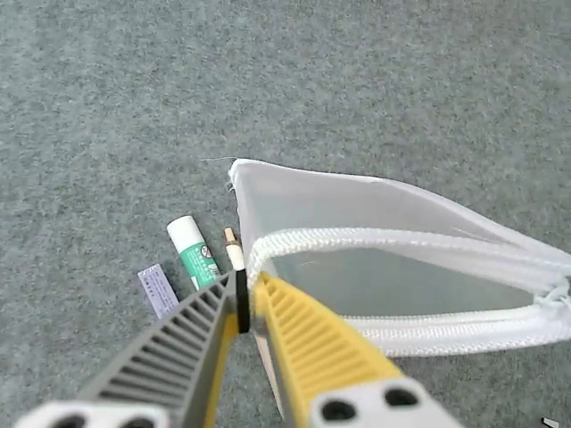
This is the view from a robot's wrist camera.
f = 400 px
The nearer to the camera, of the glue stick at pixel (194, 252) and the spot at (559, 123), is the glue stick at pixel (194, 252).
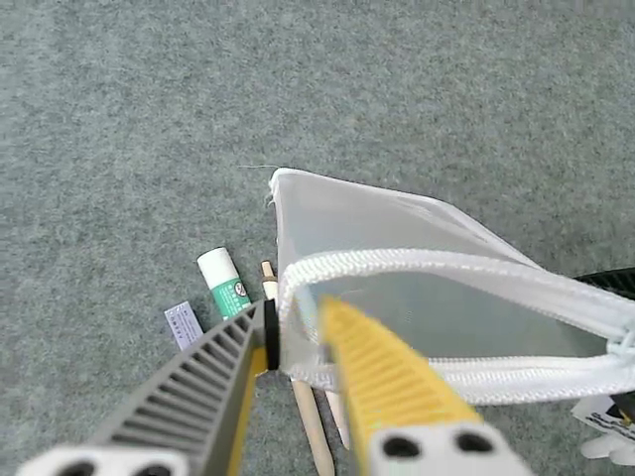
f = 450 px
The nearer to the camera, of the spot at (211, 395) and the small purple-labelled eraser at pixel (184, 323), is the spot at (211, 395).
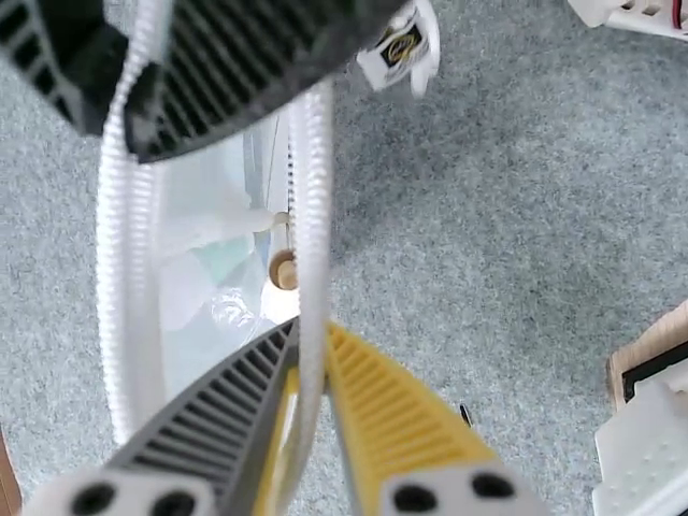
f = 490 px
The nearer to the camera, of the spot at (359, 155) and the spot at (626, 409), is the spot at (626, 409).
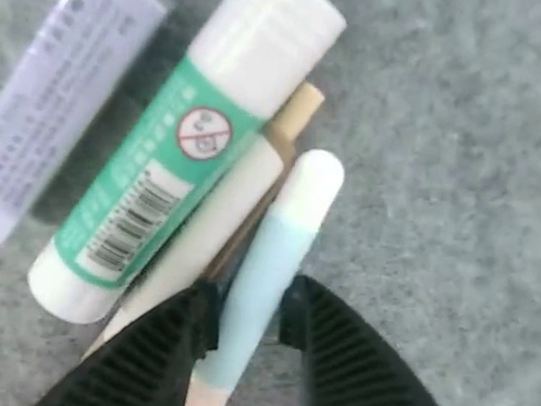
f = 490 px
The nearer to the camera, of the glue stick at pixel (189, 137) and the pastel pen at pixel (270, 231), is the glue stick.
